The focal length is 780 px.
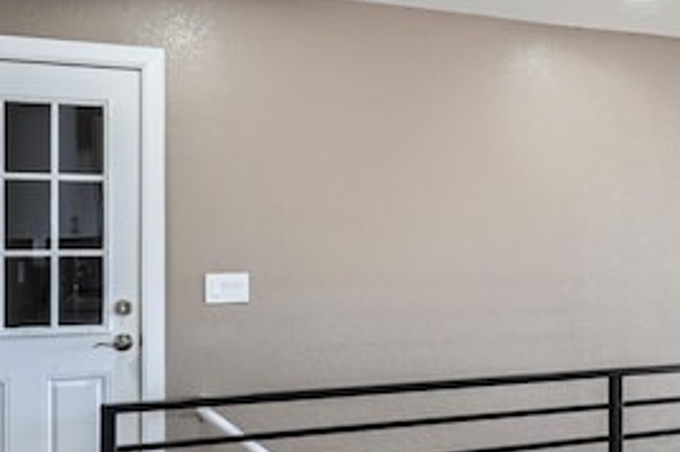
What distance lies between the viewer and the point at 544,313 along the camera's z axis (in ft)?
12.2

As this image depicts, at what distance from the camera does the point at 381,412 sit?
139 inches

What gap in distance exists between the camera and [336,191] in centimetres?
352

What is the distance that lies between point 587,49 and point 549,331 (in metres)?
1.43

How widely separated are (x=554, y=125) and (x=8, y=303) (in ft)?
8.15

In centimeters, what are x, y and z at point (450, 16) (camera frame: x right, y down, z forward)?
(53, -97, 366)

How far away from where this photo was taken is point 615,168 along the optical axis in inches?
150

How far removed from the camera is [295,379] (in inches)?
136

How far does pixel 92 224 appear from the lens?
11.1 feet

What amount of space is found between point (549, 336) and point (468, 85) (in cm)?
128

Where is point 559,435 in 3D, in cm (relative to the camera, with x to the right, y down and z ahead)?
(110, 104, 374)

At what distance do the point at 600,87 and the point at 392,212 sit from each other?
127 centimetres

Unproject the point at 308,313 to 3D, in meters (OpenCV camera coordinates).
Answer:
(-0.11, 0.38, 3.49)

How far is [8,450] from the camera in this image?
3299 mm

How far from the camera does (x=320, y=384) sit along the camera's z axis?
3.49 metres

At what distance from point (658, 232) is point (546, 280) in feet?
2.27

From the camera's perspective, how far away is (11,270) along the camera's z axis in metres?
3.34

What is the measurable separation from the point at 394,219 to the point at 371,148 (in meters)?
0.33
